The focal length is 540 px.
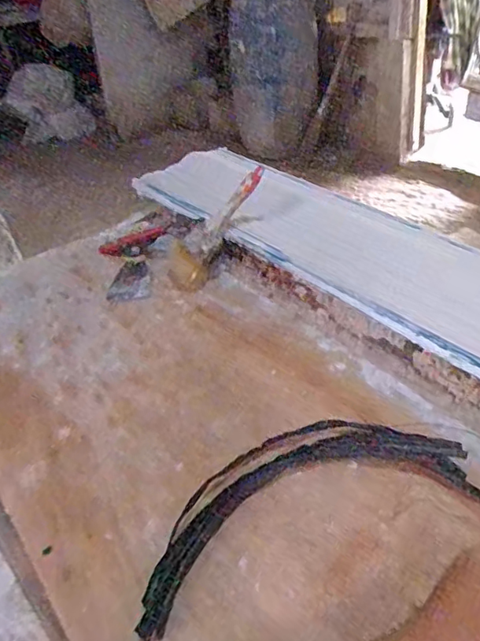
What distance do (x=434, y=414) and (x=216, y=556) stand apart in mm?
253

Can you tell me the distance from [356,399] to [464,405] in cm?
11.0

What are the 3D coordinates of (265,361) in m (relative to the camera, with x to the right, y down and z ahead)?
(0.031, 0.046, 0.648)

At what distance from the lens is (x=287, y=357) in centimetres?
65.0

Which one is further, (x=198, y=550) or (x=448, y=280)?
(x=448, y=280)

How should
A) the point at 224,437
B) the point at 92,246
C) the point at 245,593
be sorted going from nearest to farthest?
1. the point at 245,593
2. the point at 224,437
3. the point at 92,246

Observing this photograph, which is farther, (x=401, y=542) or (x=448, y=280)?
(x=448, y=280)

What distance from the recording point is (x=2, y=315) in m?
0.76

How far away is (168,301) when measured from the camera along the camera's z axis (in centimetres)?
75.9

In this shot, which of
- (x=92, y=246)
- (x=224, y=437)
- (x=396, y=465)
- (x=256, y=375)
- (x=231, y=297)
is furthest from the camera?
(x=92, y=246)

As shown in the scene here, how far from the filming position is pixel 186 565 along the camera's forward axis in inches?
18.36

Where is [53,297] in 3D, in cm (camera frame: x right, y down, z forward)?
(-26.2, -3.6, 78.6)

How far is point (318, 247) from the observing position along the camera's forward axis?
753 millimetres

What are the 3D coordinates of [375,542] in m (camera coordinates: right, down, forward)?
(0.113, 0.179, 0.471)

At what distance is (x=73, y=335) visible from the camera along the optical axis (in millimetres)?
726

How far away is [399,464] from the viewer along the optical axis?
51.6 centimetres

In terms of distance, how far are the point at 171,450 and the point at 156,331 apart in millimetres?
190

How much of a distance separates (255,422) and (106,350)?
0.718 ft

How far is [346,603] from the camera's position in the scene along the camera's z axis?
440mm

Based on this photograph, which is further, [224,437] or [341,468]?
[224,437]

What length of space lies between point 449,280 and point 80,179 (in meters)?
2.37

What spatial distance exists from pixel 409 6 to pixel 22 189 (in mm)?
2028

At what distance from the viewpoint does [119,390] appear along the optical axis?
64.0 centimetres
